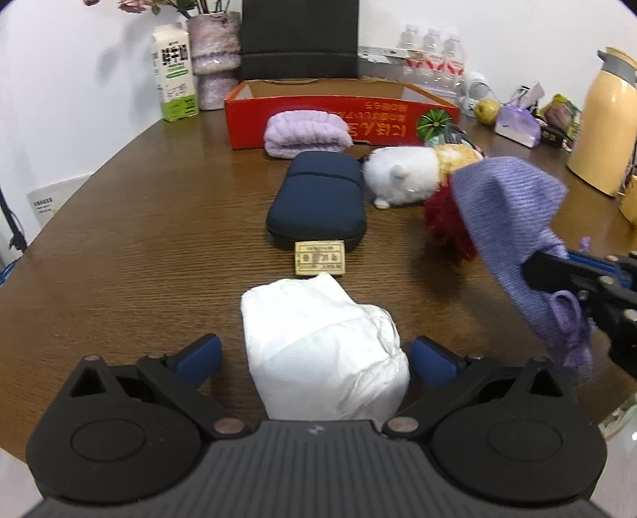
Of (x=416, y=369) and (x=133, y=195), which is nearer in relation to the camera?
(x=416, y=369)

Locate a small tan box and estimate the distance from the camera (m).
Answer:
(319, 258), 0.186 m

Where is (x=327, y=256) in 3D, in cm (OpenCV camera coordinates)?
(0.6, -0.6, 18.7)

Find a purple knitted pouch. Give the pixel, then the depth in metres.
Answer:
[514, 223], 0.106 metres

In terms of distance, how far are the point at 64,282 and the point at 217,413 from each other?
0.749 ft

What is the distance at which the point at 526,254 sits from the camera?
0.358 ft

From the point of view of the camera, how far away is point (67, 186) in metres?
0.748

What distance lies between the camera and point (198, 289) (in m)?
0.187

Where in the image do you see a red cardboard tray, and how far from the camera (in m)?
(342, 110), 0.344 m

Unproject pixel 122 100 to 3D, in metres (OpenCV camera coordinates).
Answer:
(-0.559, -0.472, 0.616)

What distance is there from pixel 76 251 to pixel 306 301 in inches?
9.18

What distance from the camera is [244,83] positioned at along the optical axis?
0.464 m

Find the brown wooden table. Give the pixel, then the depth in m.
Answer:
(139, 223), 0.246 m

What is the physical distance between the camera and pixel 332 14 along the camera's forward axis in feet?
1.509

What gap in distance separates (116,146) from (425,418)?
0.996 metres

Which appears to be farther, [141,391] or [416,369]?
[416,369]

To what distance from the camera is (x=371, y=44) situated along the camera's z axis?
1.953 ft

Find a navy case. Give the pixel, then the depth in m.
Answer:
(317, 199), 0.216 m

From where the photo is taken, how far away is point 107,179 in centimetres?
33.5

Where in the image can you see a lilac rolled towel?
(307, 134)

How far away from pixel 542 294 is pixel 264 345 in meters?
0.141

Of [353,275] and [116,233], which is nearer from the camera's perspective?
[353,275]

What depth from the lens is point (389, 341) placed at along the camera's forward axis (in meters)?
0.147
